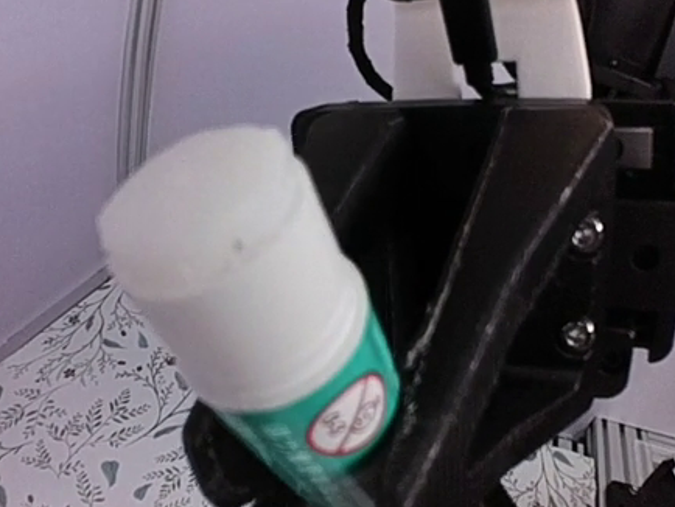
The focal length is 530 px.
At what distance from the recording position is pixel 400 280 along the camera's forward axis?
11.1 cm

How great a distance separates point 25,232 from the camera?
1.876ft

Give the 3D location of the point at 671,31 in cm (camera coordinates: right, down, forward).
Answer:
(11.5, -7.5, 14.6)

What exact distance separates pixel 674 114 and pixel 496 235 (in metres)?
0.063

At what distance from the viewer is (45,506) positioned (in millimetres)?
419

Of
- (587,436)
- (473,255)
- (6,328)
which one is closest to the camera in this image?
(473,255)

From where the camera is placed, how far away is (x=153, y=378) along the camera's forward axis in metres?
0.591

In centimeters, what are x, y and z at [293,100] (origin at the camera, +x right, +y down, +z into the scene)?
(-5.3, -17.8, 60.0)

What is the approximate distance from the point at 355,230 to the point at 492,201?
0.024m

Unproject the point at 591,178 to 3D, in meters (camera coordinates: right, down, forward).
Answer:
(0.041, -0.012, 0.079)

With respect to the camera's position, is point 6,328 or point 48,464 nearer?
point 48,464

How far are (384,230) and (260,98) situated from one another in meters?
0.551

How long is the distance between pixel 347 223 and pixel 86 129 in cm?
64.0

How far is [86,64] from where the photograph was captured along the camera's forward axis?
0.566 m

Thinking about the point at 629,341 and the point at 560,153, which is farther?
the point at 629,341

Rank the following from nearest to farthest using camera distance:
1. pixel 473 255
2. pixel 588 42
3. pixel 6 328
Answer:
pixel 473 255 → pixel 588 42 → pixel 6 328

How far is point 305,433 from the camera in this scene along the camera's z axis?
4.7 cm

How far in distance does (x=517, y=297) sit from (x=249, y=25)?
0.592 metres

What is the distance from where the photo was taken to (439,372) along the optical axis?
57 mm

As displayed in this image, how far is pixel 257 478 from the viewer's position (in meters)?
0.065

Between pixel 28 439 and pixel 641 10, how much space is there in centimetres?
60.4

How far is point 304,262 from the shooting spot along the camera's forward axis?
0.039 meters

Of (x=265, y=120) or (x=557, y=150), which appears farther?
(x=265, y=120)
